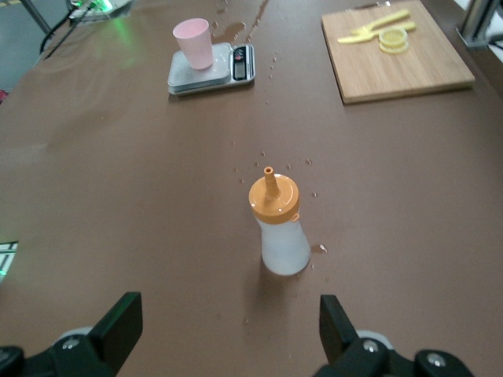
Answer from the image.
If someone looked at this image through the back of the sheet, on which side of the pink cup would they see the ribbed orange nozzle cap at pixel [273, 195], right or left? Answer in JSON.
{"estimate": "left"}
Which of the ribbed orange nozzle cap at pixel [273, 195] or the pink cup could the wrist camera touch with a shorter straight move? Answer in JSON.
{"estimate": "the ribbed orange nozzle cap"}
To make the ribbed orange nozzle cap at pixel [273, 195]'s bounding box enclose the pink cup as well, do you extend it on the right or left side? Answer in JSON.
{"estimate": "left"}
